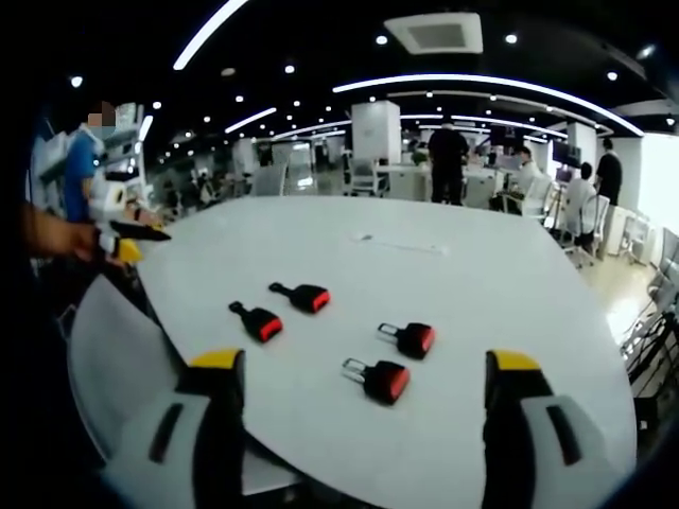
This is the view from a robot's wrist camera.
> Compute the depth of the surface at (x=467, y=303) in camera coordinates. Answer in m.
About 0.39 m from the camera.
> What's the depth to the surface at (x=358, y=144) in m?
Somewhere near 4.92 m.
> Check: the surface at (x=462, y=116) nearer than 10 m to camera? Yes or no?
Yes.
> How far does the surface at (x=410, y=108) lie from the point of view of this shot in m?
Approximately 5.36 m.
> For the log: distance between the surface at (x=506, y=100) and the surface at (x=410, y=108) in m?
It comes to 2.89 m.
